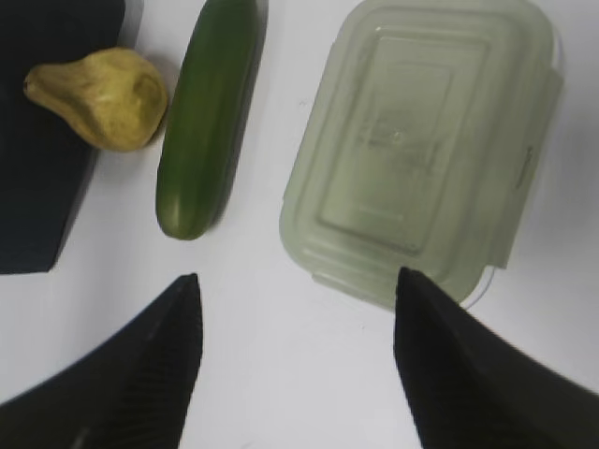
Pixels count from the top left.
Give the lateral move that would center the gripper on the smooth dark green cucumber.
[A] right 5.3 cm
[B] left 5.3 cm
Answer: B
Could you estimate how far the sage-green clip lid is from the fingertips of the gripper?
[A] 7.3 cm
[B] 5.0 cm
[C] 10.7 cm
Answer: C
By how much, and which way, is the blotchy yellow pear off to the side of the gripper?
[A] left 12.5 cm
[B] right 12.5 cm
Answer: A
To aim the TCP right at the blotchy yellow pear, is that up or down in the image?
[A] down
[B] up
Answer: B
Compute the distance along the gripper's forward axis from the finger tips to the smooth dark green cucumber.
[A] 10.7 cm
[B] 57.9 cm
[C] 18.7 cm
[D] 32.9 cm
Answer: C
